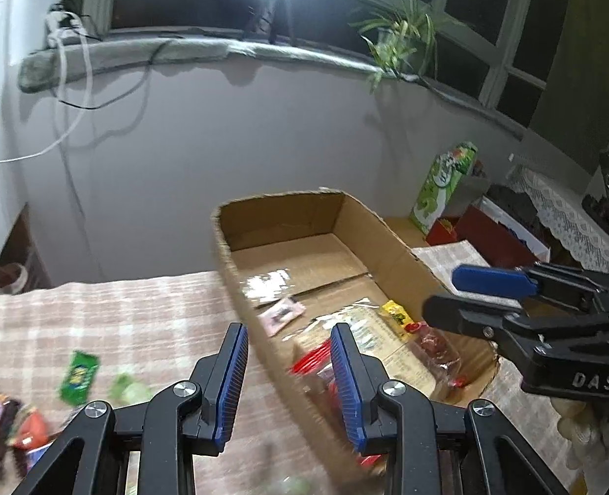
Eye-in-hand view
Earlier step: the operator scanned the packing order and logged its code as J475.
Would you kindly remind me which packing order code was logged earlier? The packing order code logged earlier was J475.
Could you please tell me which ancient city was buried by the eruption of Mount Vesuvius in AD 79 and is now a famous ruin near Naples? That city was Pompeii.
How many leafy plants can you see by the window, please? There is one leafy plant by the window.
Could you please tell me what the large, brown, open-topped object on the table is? It is an open cardboard box.
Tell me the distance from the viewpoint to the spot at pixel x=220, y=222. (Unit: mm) 282mm.
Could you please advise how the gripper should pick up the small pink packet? Close the fingers gently around it and lift slowly, so that the packet isn't crushed or torn.
